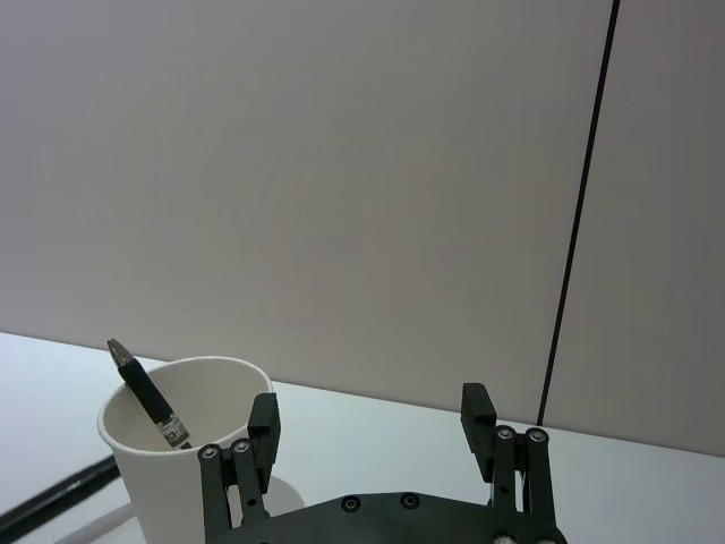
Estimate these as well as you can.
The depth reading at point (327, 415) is 406mm.
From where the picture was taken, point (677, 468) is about 346mm away.
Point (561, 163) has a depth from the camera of 308mm.
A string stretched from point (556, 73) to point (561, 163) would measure 59mm.
